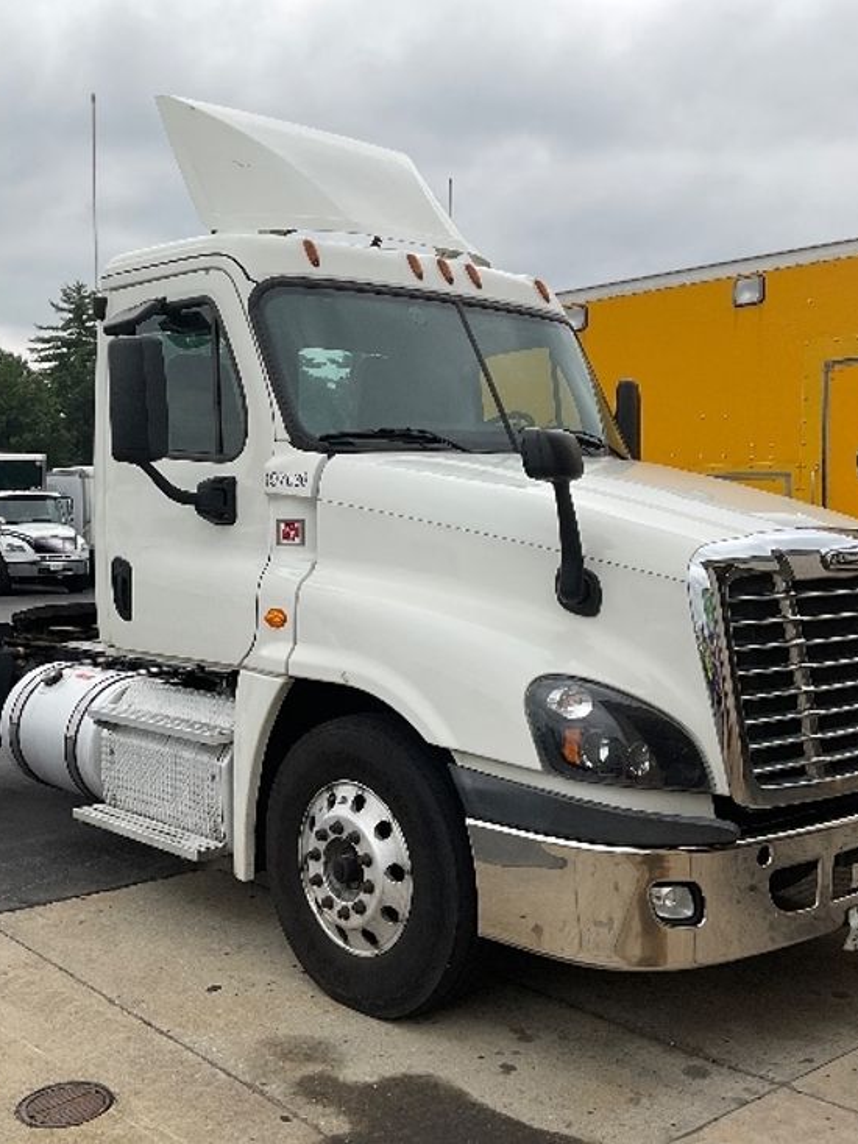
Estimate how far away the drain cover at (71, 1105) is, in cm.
375.8
